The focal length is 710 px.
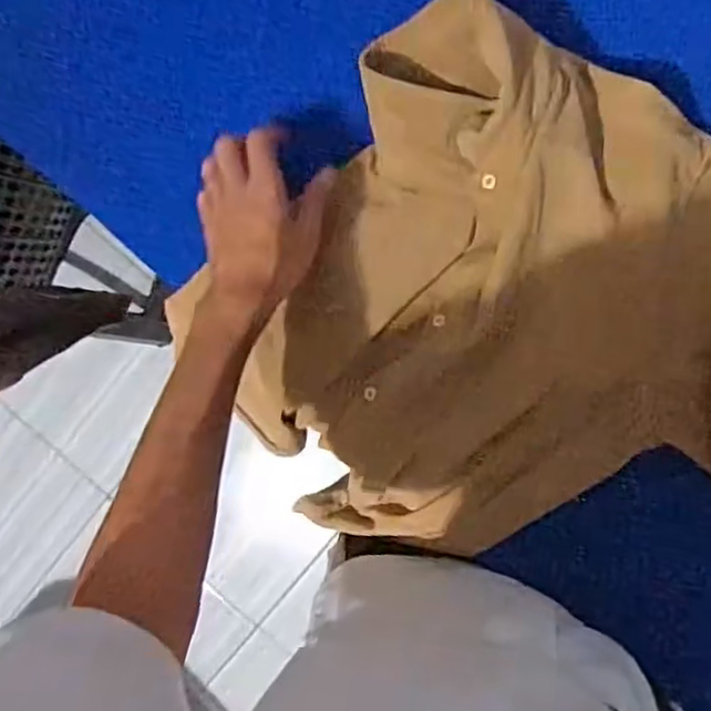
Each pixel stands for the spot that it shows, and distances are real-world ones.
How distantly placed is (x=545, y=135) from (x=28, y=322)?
1.980 feet

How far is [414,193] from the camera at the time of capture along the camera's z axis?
541 mm

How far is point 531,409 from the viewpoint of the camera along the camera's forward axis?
54.4cm

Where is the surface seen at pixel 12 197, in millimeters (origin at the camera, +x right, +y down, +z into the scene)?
(-376, -176, 838)

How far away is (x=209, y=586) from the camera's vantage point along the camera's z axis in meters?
1.486

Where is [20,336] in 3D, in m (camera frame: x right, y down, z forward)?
(-0.361, -0.022, 0.823)

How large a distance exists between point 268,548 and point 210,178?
112.6cm

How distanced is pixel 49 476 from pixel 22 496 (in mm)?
68

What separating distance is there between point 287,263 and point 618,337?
25.3cm

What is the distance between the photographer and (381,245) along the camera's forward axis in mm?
550

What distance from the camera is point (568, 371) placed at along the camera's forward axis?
53.5 cm

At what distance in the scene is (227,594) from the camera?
1.493 m

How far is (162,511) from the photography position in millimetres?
431

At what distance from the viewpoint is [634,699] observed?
44.2cm

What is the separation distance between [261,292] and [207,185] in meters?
0.102

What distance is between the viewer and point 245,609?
1.499m

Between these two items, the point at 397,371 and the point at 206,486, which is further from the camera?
the point at 397,371

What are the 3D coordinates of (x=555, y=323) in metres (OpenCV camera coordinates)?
(0.153, -0.025, 0.531)

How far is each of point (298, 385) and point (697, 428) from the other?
309 mm

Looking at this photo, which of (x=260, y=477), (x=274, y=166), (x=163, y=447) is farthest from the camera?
(x=260, y=477)

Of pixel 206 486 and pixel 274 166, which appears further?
pixel 274 166

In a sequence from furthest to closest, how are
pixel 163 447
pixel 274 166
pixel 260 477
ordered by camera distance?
pixel 260 477, pixel 274 166, pixel 163 447

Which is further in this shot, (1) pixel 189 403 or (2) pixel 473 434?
(2) pixel 473 434
